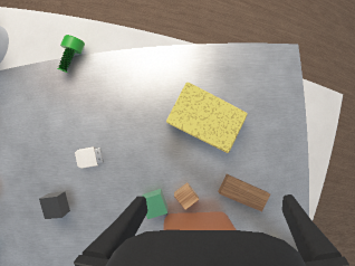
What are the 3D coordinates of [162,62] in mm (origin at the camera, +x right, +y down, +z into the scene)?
(-25, -111, 392)

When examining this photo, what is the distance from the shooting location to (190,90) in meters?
0.361

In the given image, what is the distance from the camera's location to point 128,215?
0.118 metres

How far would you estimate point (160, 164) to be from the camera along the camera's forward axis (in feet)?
1.303

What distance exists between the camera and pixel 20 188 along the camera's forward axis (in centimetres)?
39.4

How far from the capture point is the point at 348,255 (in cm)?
118.1

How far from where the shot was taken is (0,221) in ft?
1.295

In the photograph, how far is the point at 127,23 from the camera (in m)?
1.121

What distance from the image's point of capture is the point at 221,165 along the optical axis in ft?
1.309

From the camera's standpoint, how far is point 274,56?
1.297 feet

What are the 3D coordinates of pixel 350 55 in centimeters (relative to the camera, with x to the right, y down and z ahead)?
(95.3, -43.9, 114.5)
